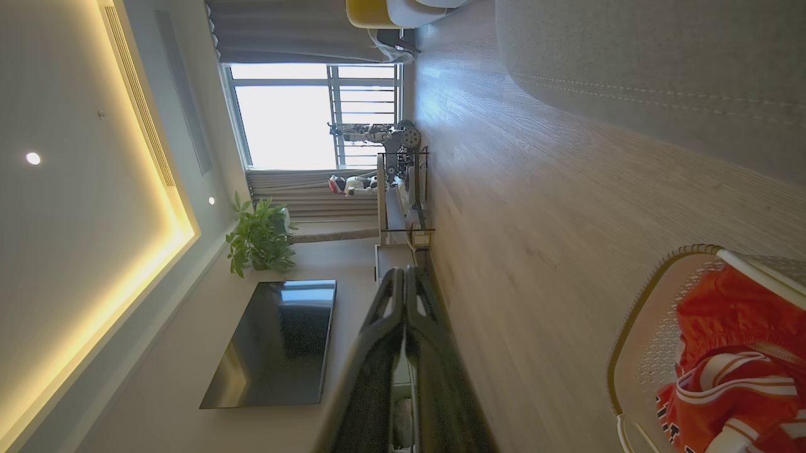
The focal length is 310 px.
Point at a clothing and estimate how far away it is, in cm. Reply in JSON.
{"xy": [731, 352], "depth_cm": 35.1}
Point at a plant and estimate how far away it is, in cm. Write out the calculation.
Location: (258, 240)
Edges: (260, 199), (260, 270)
Size in pixels = 270 - 199 = 71 px
True size: about 78.5 cm
Depth = focal length * true size / size in pixels = 310 * 78.5 / 71 = 342.7 cm
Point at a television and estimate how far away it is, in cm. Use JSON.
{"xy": [278, 343], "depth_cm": 239.9}
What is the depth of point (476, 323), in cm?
159.4
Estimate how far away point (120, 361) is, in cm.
235.5
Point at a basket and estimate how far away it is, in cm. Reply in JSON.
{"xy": [642, 333], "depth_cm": 40.8}
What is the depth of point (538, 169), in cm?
91.5
